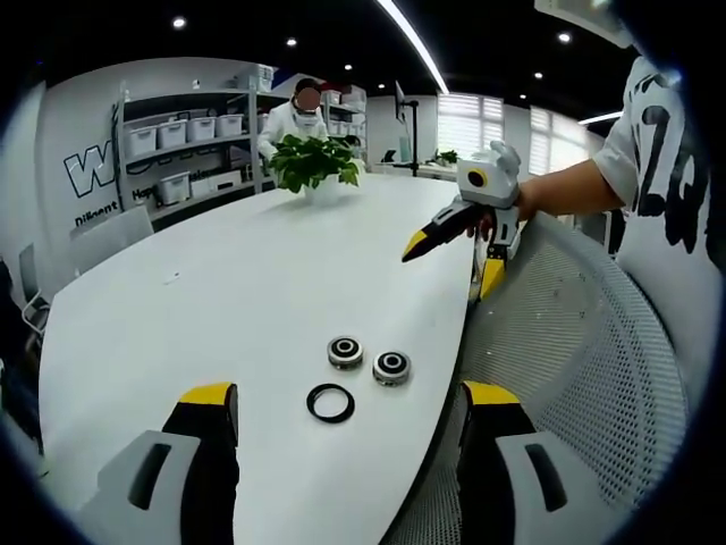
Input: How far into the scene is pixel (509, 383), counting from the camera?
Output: 19.2 cm
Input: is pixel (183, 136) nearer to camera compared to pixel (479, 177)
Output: No
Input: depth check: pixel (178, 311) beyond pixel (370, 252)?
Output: No
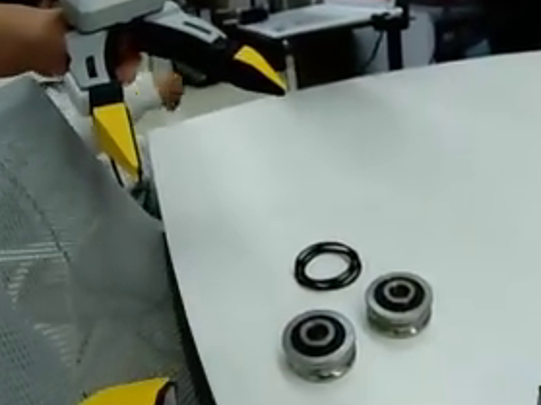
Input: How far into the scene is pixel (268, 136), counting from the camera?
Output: 50.6 cm
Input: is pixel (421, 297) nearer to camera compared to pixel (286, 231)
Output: Yes
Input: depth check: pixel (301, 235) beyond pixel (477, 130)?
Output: No
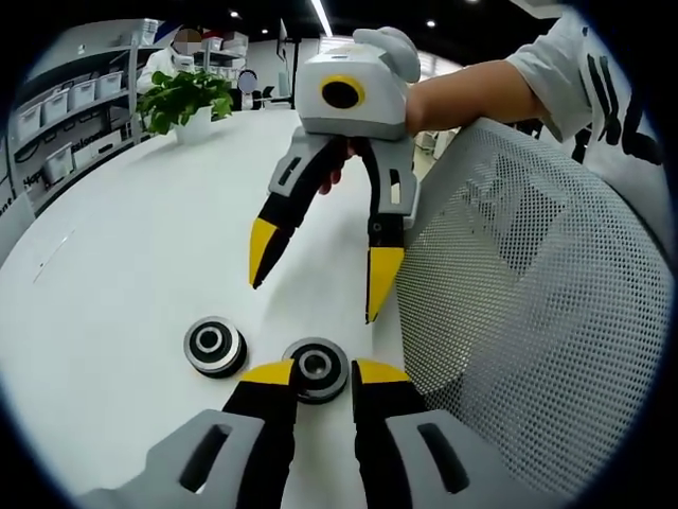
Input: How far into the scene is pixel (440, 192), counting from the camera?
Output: 22.9 cm
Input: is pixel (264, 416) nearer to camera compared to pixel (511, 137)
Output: Yes
